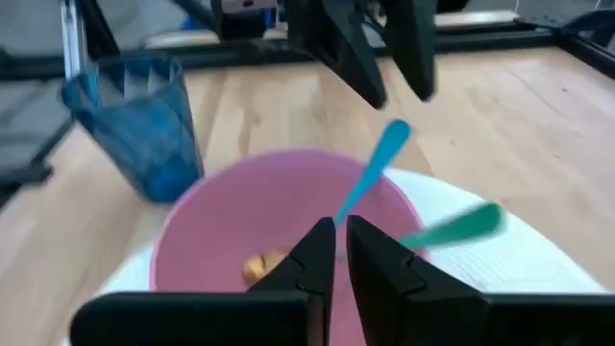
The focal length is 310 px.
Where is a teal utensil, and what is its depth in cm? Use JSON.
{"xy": [475, 225], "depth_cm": 14.7}
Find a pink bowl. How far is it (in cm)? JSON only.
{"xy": [246, 212], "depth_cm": 22.4}
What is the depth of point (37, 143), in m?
0.368
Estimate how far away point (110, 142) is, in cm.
23.4
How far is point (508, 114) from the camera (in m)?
0.371
